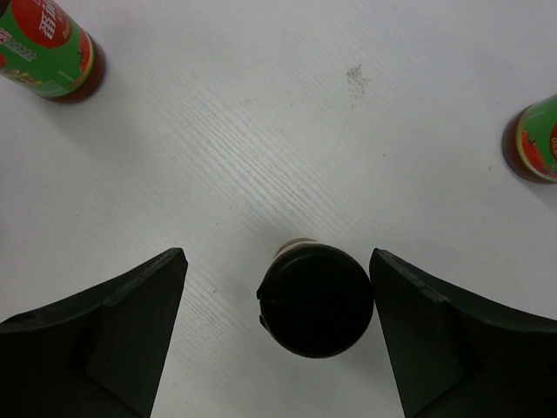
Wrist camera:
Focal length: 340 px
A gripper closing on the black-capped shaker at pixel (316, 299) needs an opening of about 0.04 m.
